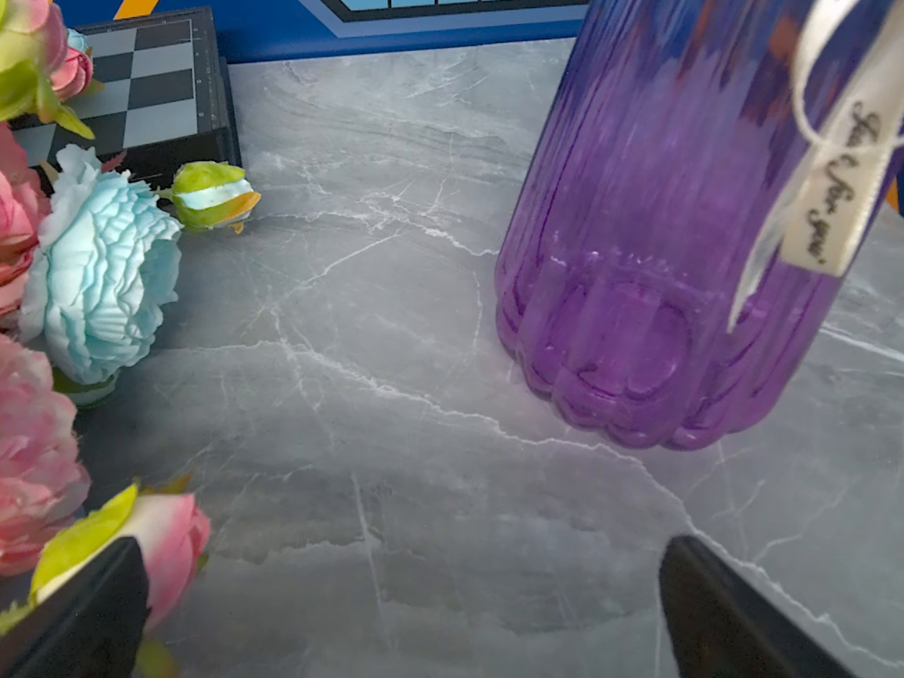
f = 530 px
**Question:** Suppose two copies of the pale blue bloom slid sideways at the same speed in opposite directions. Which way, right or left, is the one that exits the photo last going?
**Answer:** right

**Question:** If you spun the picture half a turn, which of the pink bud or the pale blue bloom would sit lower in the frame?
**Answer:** the pale blue bloom

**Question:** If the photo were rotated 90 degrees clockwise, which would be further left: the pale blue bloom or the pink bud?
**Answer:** the pink bud

